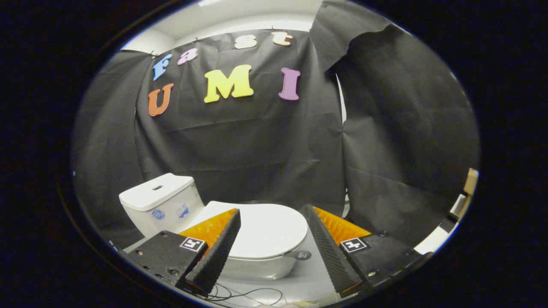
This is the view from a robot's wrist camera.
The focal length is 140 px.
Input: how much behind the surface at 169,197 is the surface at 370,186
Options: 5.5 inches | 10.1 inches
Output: 10.1 inches
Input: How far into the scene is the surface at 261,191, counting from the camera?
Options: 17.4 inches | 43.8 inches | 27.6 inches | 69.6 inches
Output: 43.8 inches
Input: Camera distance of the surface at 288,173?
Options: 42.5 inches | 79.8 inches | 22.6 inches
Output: 42.5 inches
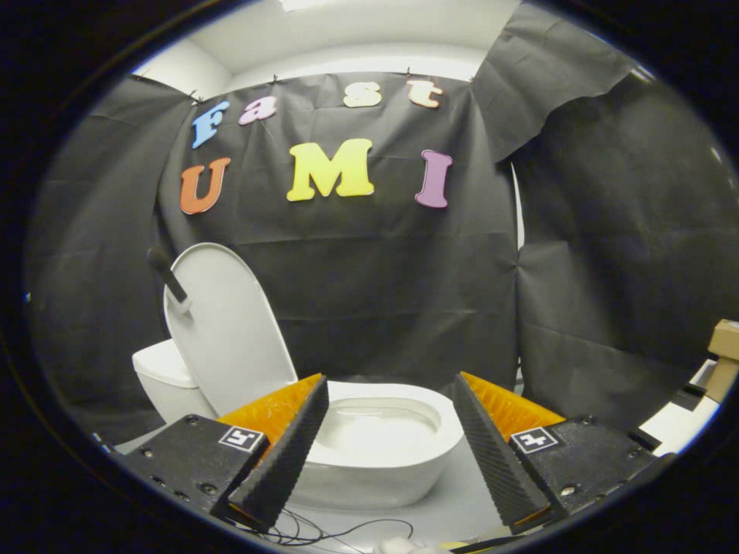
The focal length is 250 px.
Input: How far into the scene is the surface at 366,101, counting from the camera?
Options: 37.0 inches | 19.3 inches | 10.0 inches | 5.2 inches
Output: 37.0 inches
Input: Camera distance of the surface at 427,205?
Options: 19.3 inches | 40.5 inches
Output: 40.5 inches
